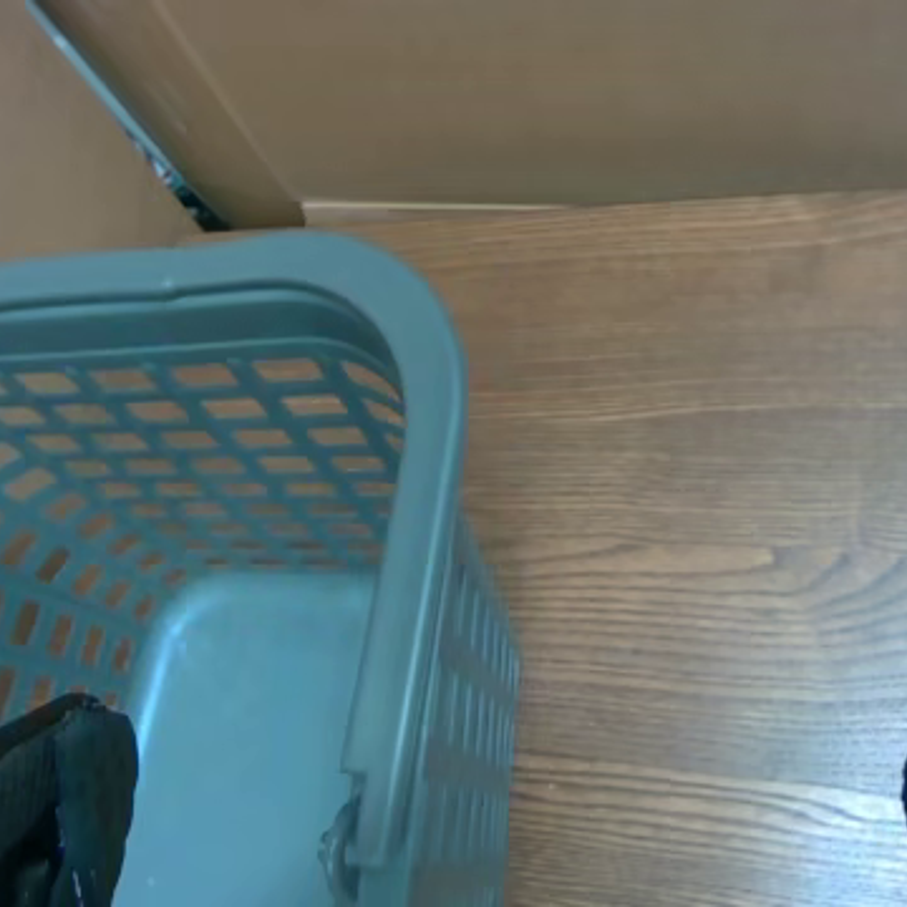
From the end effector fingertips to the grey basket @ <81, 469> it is 0.348 m.
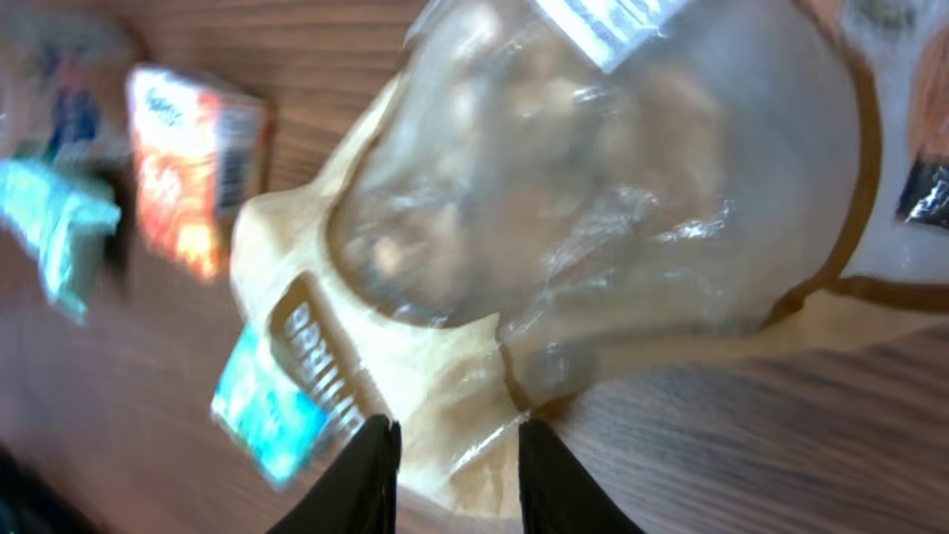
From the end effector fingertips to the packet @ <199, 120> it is 0.157 m.
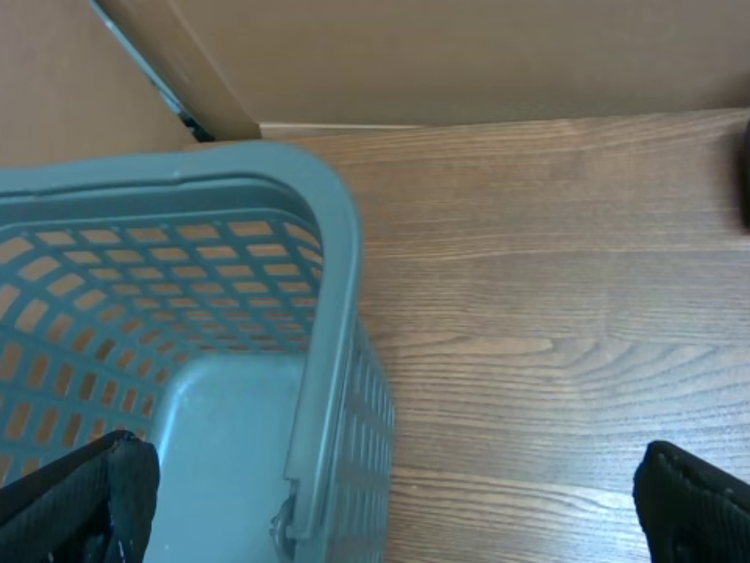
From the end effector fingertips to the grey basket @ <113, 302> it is 0.375 m.
